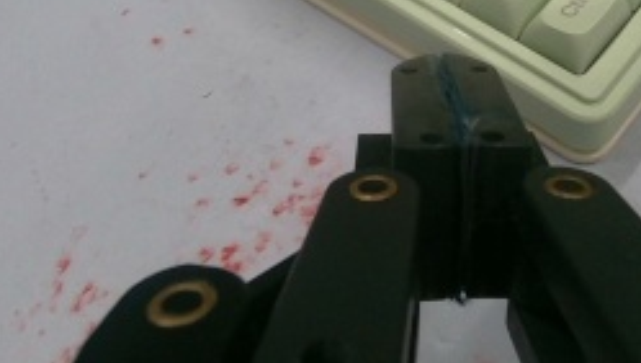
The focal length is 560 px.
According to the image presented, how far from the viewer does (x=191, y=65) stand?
19.6 cm

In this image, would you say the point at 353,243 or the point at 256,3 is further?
the point at 256,3

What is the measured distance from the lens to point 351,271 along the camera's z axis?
64 millimetres

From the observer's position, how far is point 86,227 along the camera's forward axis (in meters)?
0.180

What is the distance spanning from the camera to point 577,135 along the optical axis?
12.6 cm

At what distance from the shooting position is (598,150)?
5.10 inches

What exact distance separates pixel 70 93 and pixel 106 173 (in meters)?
0.041

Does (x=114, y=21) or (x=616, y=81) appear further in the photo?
(x=114, y=21)

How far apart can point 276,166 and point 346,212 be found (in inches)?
3.69

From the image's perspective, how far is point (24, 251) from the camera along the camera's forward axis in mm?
184

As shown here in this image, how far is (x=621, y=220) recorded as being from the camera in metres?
0.067

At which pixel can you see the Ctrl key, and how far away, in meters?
(575,11), 0.121 meters

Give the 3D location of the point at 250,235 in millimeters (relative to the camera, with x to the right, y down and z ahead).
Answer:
(-18, 15, 160)

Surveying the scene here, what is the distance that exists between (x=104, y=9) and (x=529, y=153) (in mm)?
192

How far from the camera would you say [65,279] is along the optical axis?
175 millimetres

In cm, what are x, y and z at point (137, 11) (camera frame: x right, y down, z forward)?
(-6.7, -6.4, 21.7)

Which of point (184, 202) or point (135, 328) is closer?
point (135, 328)

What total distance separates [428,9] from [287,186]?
6.3 cm
